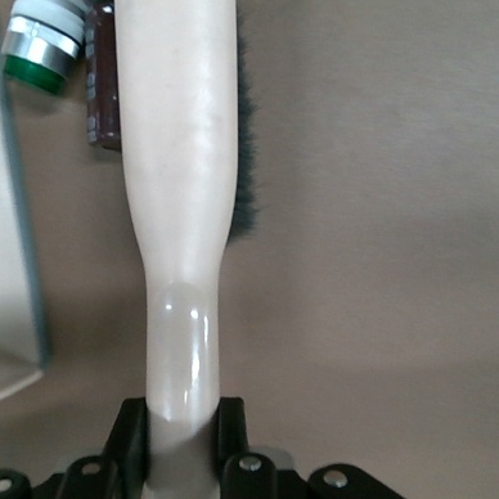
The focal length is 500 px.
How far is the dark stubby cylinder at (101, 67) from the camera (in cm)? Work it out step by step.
Real size ≈ 5.0 cm
Endpoints: (99, 6), (104, 147)
Size in the image = √((104 − 99)² + (147 − 6)²) = 141 px
Depth = focal length × real size ÷ size in the image = 500 × 5.0 ÷ 141 = 17.7 cm
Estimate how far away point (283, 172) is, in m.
0.20
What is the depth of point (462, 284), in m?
0.19
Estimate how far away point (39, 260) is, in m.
0.21
